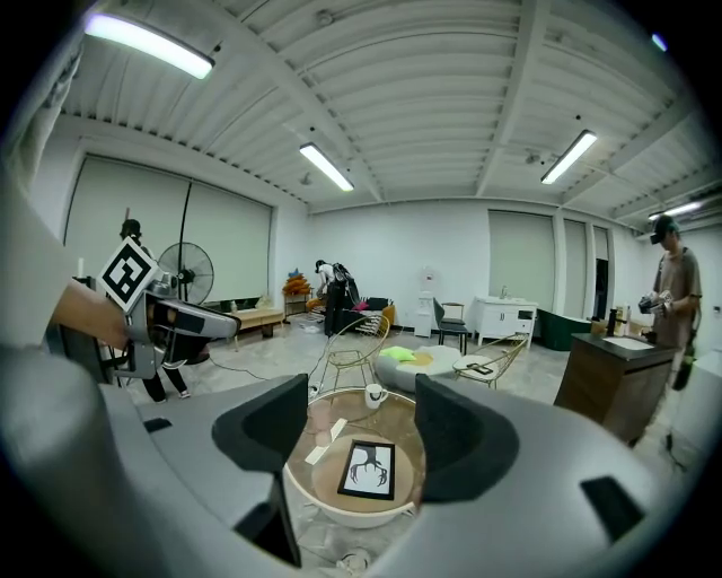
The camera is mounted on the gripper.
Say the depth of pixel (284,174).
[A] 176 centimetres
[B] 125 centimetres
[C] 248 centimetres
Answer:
C
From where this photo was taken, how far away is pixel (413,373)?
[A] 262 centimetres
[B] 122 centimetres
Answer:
B
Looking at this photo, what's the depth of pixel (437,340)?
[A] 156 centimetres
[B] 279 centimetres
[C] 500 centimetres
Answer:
B
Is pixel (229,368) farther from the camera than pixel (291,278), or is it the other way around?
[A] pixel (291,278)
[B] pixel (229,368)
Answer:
A
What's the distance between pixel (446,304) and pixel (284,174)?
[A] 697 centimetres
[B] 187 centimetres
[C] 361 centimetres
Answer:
C
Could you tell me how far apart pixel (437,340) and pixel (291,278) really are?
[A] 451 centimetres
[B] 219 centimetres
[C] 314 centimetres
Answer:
C
